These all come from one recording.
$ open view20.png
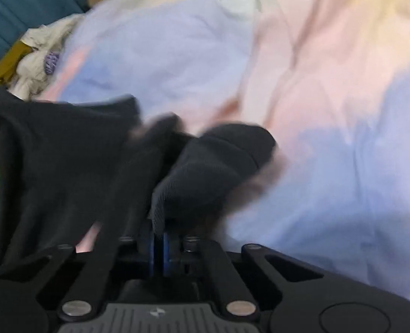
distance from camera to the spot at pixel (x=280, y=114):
275 millimetres
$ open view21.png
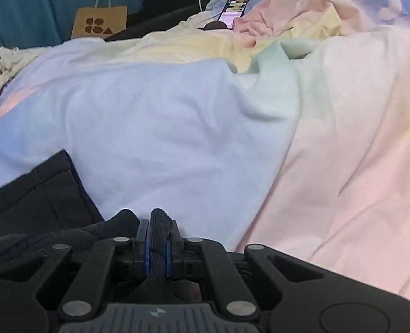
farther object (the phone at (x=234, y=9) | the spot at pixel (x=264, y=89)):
the phone at (x=234, y=9)
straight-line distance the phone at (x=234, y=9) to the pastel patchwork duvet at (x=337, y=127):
641 millimetres
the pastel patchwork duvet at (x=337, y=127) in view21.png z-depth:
177 millimetres
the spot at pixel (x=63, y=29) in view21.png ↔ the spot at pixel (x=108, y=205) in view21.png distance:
1608 millimetres
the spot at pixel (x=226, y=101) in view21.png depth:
172 millimetres
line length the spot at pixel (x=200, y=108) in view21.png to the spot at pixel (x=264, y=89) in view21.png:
43 millimetres
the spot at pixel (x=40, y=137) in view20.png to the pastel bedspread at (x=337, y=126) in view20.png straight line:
331 millimetres
